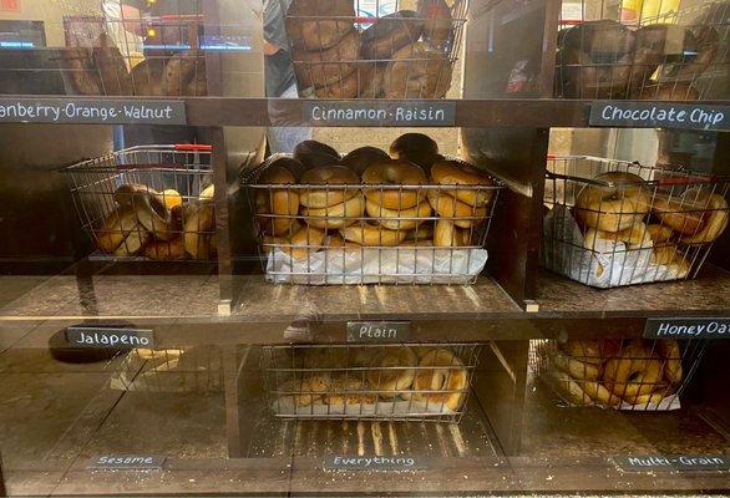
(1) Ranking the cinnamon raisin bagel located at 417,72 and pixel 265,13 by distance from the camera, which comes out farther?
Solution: pixel 265,13
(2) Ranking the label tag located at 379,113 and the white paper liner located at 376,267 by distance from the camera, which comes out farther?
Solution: white paper liner
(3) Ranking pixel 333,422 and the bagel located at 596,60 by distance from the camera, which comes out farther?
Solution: pixel 333,422
